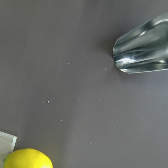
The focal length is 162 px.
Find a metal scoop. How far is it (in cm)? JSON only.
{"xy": [154, 43], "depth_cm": 30.0}
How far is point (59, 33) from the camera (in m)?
0.333
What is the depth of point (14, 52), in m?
0.334
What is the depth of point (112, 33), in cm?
33.1
